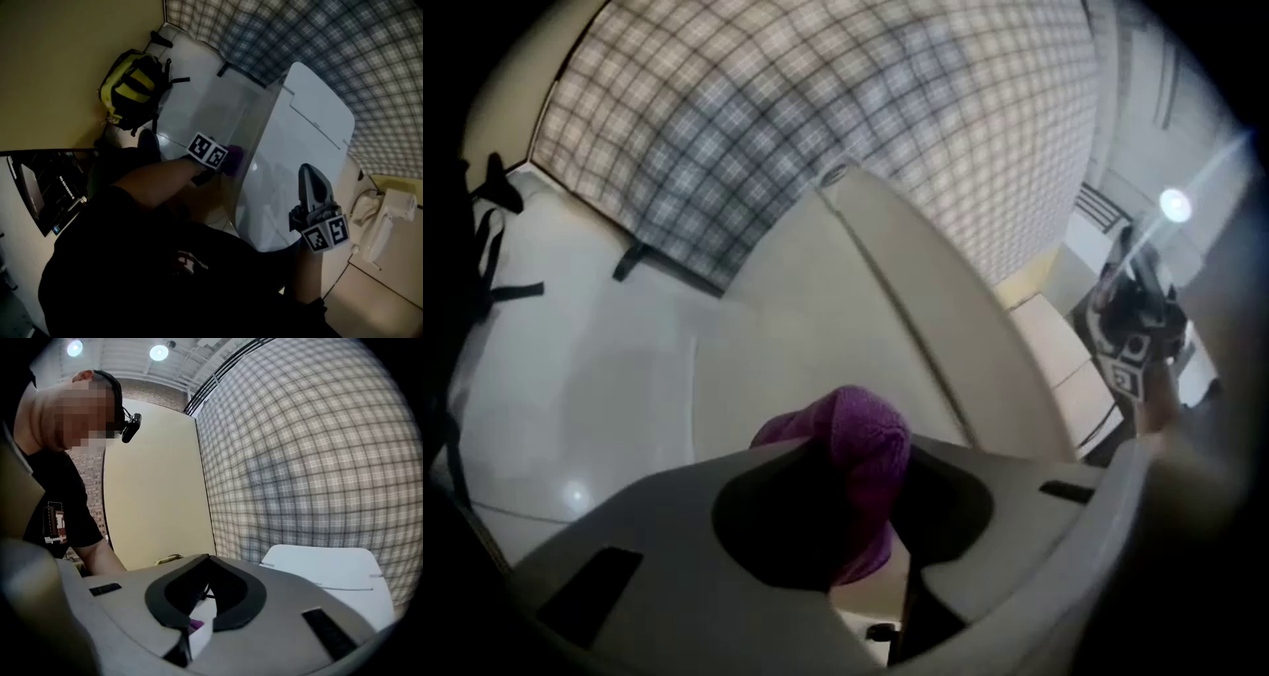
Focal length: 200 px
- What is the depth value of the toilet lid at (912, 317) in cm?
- 13.6 centimetres
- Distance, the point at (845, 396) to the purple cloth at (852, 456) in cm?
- 2.5 centimetres
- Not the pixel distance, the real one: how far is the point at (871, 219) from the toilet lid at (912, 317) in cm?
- 11.3 centimetres
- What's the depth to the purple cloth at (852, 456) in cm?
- 7.4 centimetres
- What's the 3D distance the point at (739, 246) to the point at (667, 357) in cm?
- 31.7 centimetres
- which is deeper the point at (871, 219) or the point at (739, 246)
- The point at (739, 246)
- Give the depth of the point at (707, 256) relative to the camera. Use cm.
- 43.5 centimetres
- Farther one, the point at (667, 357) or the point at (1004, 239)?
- The point at (1004, 239)
